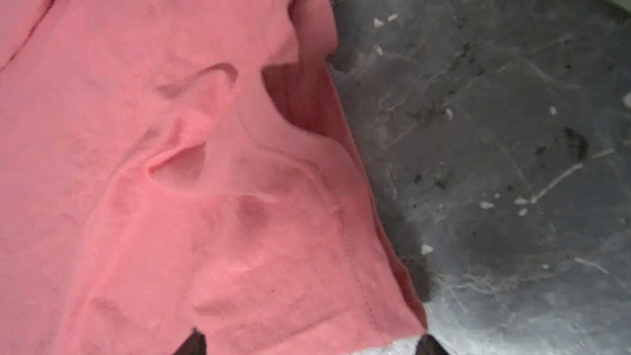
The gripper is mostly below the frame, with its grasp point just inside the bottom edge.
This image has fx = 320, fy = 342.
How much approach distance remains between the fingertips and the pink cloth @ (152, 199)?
approximately 93 millimetres
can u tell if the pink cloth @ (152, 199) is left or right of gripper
left
